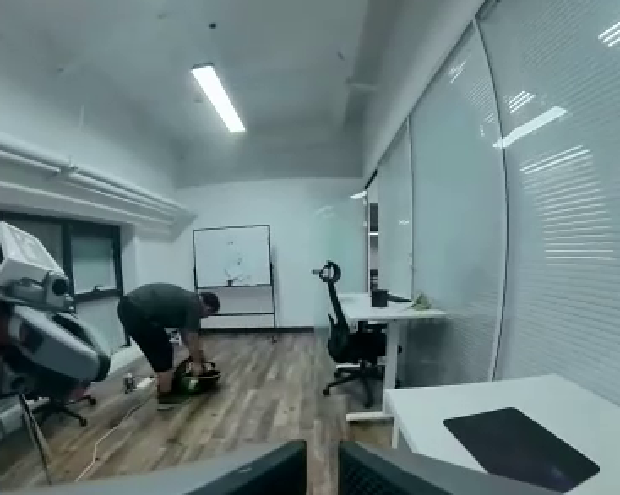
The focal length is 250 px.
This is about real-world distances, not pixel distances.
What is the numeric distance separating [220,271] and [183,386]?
2310 millimetres

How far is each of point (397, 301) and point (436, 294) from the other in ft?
1.24

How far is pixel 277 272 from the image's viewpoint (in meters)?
4.39

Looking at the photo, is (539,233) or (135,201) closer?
(539,233)

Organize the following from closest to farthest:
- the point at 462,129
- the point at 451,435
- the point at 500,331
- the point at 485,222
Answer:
1. the point at 451,435
2. the point at 500,331
3. the point at 485,222
4. the point at 462,129

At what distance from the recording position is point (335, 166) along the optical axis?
4.53 m

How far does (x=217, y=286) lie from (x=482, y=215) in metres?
3.88

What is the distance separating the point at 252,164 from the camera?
15.054 feet

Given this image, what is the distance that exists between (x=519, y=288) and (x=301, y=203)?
12.630ft

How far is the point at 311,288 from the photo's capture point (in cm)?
435.5

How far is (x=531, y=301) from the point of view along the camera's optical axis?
0.80m

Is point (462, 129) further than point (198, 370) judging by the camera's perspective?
No

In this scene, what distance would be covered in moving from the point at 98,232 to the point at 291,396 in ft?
11.15

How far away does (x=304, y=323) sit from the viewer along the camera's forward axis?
14.205 feet

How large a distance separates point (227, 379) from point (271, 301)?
74.21 inches

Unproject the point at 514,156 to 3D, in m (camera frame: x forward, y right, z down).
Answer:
(0.944, 0.860, -0.445)

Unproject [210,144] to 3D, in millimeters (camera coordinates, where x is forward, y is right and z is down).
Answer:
(4649, -1803, -1939)

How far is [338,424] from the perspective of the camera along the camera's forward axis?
61.15 inches

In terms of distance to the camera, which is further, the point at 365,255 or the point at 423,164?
the point at 365,255

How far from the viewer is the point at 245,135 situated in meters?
4.63

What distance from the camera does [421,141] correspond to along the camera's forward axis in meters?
1.97

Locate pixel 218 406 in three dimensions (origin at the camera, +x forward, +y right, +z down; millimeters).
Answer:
(1845, -812, 1313)

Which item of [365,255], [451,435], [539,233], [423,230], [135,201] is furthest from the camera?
[365,255]
